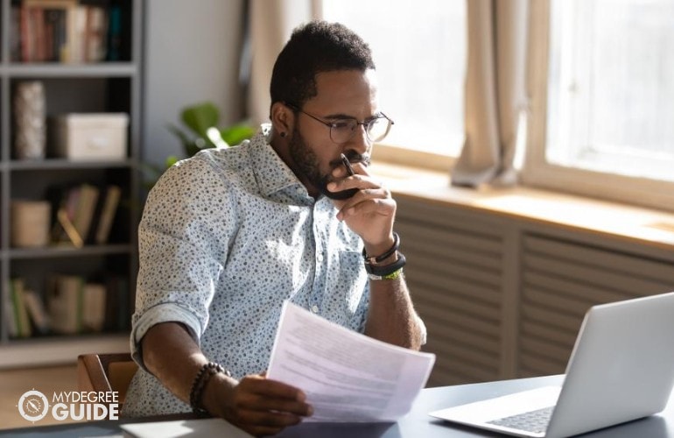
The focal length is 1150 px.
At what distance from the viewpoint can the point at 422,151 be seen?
459 centimetres

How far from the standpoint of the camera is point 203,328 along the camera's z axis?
1.89 meters

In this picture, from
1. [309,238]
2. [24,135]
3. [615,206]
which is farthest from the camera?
[24,135]

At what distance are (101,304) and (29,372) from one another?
41cm

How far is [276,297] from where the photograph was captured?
2119 mm

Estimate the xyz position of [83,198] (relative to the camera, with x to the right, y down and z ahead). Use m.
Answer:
(-1.03, -0.08, 4.68)

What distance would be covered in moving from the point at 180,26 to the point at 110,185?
0.73m

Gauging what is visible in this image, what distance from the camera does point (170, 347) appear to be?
1.77 m

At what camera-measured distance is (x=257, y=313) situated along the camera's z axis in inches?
82.9

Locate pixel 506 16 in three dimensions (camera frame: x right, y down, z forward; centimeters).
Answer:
(58, -69, 391)

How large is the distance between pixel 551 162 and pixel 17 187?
2207mm

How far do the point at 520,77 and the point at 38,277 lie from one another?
2.21 metres

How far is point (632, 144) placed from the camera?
381cm

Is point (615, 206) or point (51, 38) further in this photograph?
point (51, 38)

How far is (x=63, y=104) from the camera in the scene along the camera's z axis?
484cm

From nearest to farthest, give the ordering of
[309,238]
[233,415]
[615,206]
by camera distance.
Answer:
[233,415], [309,238], [615,206]

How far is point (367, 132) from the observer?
210 centimetres

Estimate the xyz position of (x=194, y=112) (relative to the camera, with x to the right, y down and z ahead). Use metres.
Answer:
(-0.58, -0.43, 4.67)

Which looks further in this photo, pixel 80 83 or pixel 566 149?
pixel 80 83

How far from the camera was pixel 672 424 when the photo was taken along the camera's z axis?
1.74 m

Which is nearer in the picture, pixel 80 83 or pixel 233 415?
pixel 233 415

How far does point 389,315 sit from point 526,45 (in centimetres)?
206

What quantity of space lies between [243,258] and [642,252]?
1.56 meters
